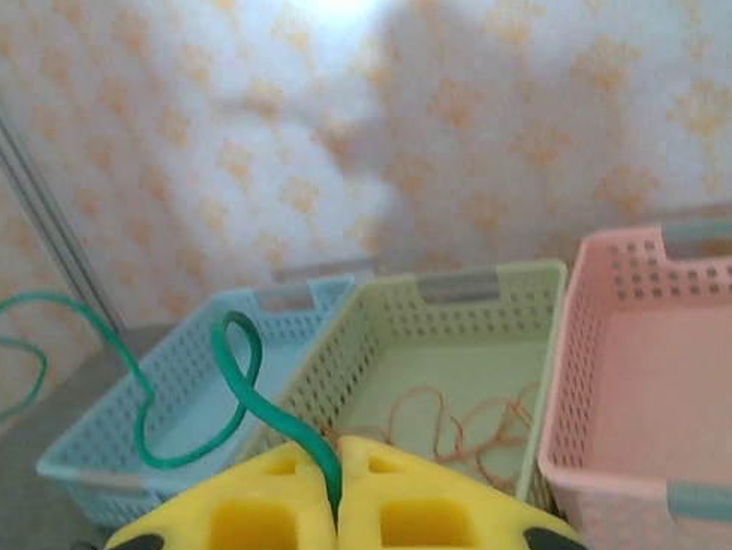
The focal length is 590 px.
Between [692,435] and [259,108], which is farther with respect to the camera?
[259,108]

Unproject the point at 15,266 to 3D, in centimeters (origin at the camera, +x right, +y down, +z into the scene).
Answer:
(-51.5, -1.3, 83.0)

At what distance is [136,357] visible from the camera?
0.837m

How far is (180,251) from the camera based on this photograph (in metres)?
0.830

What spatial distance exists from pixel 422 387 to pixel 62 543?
36.3cm

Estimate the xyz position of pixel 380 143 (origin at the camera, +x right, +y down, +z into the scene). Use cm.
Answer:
(1.6, -14.6, 64.2)

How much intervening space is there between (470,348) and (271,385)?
8.71 inches

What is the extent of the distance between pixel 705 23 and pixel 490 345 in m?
0.337

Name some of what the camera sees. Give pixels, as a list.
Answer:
- green cable (294, 436)

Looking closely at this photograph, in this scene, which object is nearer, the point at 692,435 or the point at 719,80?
the point at 692,435

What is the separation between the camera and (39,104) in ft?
2.563

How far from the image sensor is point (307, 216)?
724 millimetres

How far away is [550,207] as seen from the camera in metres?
0.616

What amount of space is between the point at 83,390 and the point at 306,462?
826 mm

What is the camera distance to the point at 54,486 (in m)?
0.619

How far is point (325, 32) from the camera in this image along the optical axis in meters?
0.599

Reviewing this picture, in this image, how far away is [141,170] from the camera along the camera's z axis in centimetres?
77.9

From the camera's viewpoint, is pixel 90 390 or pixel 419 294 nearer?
pixel 419 294
